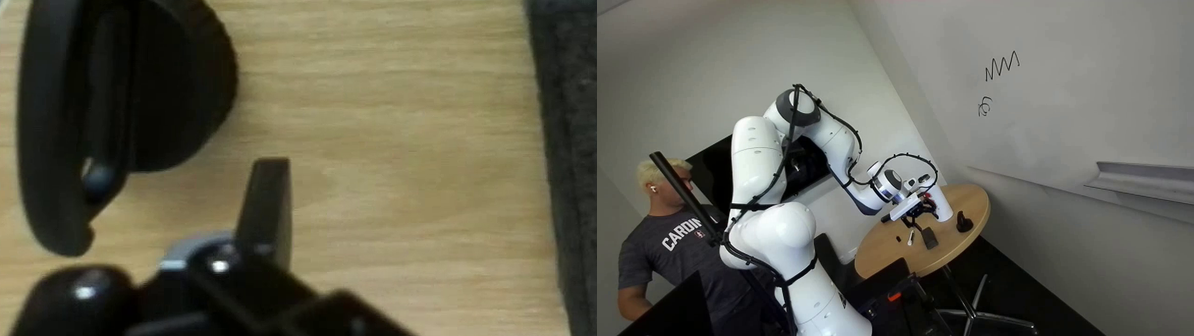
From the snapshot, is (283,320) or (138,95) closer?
(283,320)

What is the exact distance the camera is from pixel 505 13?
0.222m

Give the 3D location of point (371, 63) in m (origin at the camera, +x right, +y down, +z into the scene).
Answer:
(0.024, -0.034, 0.243)

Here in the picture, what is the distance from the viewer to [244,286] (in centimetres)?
11.1

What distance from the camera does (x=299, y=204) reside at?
276 mm

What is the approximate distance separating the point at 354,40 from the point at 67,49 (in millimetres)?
90

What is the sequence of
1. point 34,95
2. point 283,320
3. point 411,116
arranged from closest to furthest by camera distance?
point 283,320, point 34,95, point 411,116

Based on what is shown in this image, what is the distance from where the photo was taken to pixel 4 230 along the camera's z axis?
1.049 ft

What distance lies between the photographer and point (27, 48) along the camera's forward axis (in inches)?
7.88

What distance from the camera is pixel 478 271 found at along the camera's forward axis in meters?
0.268

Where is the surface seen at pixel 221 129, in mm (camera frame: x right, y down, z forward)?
(-27, -14, 269)

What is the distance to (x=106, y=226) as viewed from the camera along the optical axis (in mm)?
305

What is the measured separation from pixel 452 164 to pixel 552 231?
0.136 ft

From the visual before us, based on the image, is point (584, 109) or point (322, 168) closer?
point (584, 109)

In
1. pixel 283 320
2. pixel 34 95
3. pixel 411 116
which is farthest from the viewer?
pixel 411 116

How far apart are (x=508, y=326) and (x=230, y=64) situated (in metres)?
0.139

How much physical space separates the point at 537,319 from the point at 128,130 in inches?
6.24

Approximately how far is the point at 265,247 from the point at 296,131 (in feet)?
0.453

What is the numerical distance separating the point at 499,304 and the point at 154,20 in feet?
0.513

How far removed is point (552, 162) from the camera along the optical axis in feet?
0.710

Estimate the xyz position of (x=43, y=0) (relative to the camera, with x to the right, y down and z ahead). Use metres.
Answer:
(-0.066, -0.044, 0.196)

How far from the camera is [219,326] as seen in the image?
0.364ft
